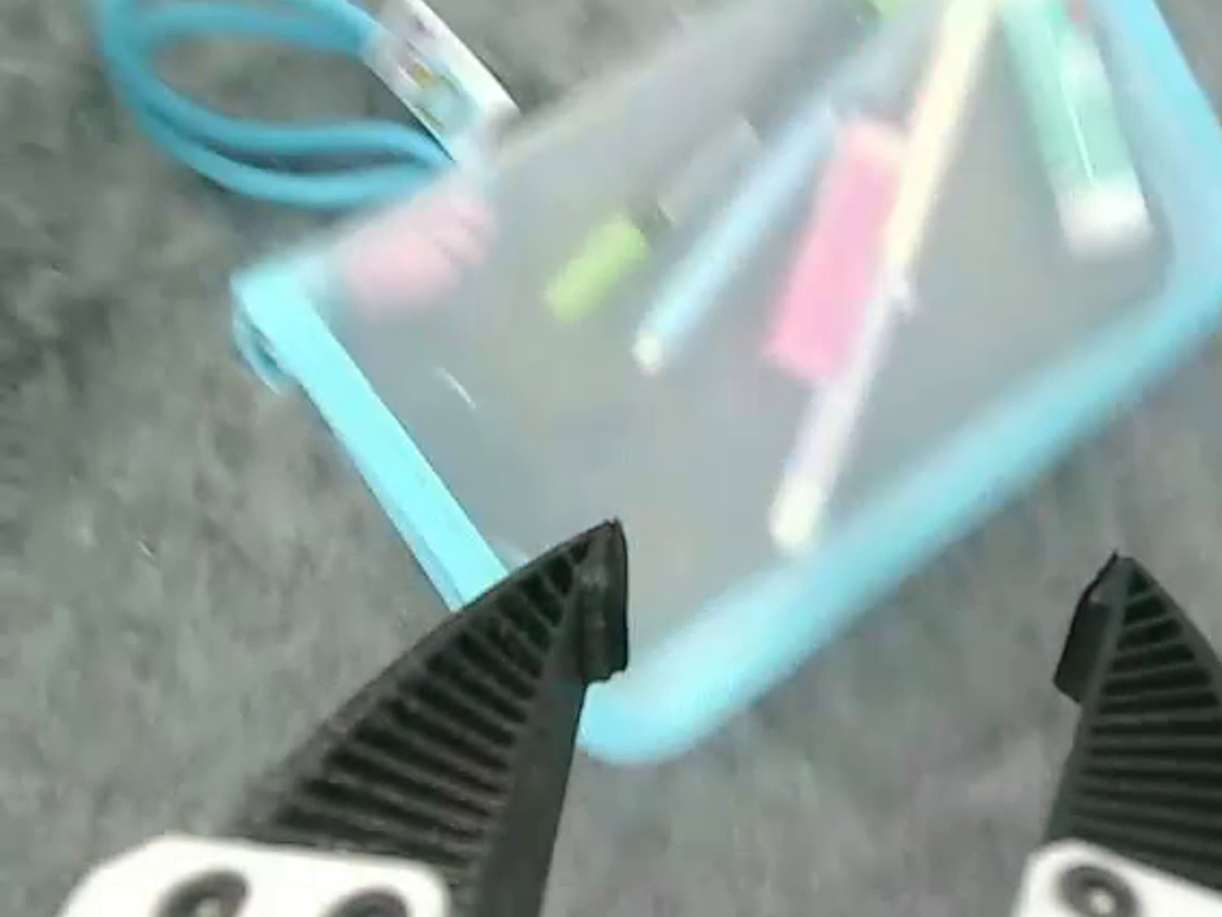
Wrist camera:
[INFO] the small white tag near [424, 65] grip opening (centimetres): 1.9
